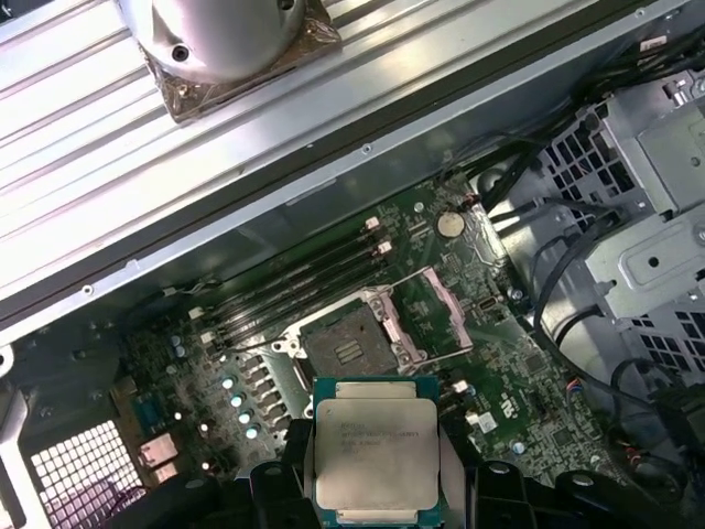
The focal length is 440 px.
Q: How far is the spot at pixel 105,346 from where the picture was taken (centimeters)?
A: 28.1 cm
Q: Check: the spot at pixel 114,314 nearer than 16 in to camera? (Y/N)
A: Y
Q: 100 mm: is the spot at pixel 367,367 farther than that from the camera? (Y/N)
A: Y
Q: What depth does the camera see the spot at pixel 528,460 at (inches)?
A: 12.8 in
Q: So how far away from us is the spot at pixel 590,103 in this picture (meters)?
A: 0.279 m
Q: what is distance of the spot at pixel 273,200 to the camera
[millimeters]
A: 192 mm
